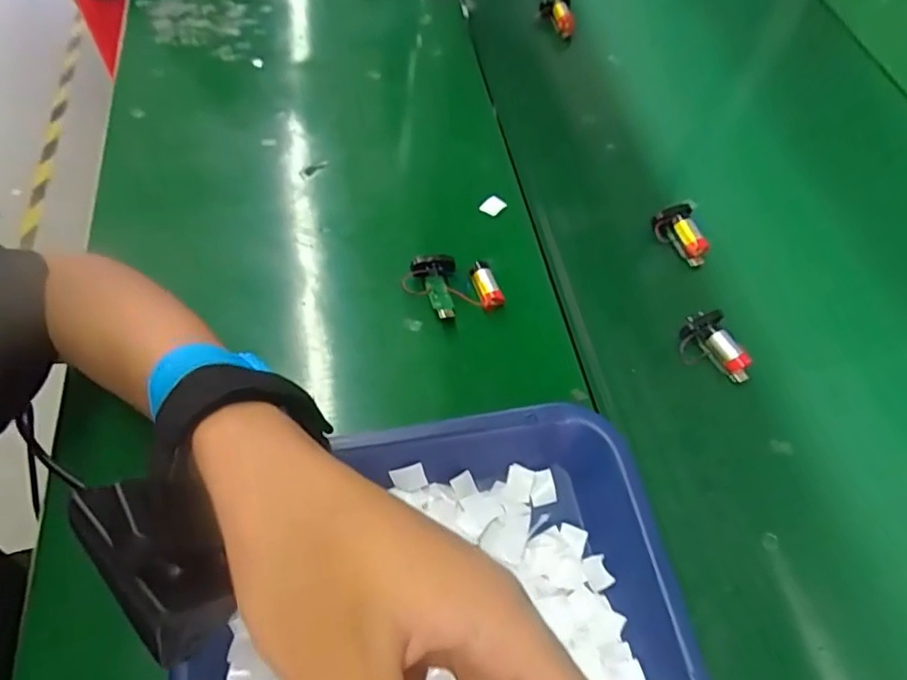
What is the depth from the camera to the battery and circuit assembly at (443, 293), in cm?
41.1
